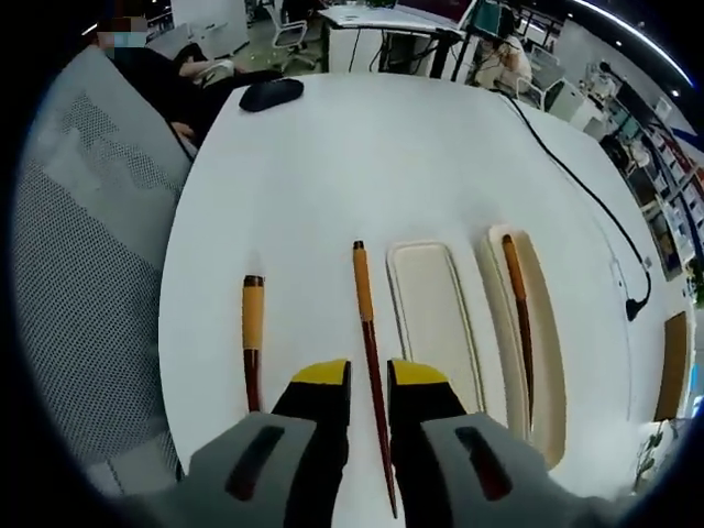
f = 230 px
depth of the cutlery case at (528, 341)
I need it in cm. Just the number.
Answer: 14.8
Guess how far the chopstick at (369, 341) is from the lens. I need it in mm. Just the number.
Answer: 151
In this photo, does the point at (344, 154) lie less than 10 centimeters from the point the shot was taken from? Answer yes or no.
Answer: No
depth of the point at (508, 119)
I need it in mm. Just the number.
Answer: 326
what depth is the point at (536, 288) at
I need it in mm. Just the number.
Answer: 161
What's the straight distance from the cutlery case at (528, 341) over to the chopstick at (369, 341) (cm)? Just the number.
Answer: 13.3
